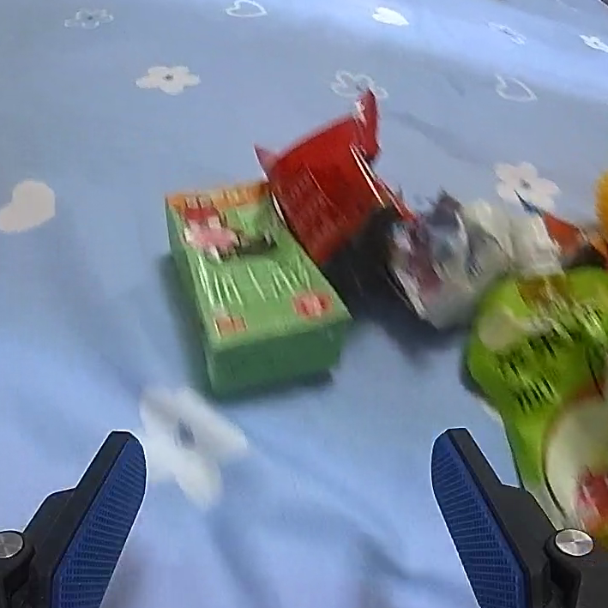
width across the green carton ... 5 cm
depth reading for the green carton ... 18 cm
